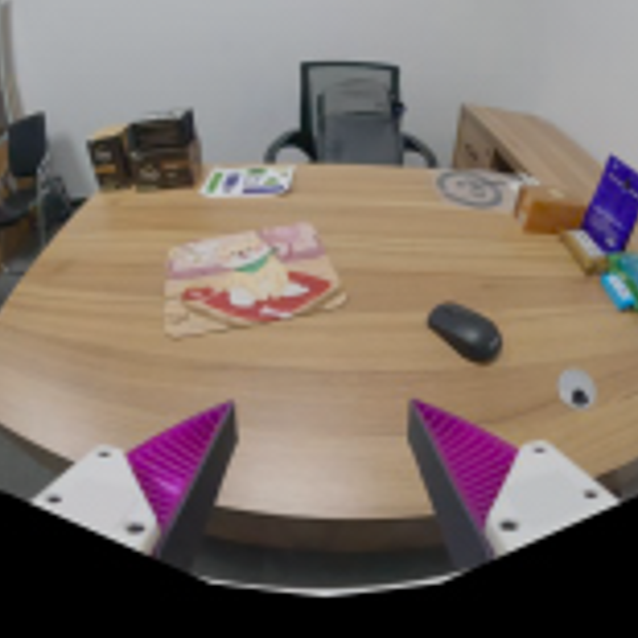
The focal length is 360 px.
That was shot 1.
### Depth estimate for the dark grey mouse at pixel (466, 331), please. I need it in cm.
42.9

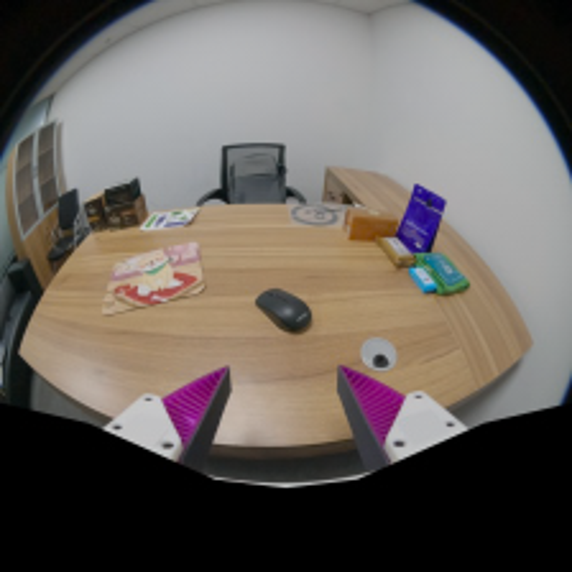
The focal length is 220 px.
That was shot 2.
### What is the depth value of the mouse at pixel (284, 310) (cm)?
37.3

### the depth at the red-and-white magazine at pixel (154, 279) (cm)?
45.2

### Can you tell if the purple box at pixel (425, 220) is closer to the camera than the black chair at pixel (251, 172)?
yes

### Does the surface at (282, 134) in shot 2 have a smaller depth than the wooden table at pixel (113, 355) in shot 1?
no

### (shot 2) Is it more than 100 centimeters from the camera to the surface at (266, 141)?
yes

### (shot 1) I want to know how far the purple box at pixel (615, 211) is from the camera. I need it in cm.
52.2

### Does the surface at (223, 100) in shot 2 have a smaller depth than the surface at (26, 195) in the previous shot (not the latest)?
yes

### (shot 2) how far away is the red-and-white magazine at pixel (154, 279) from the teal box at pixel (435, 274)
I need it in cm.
68.7

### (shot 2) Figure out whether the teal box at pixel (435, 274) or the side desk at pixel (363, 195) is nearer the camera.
teal box

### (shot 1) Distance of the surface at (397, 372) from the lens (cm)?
42.9

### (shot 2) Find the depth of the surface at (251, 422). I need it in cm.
25.8

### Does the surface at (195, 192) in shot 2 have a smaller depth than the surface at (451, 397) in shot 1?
no

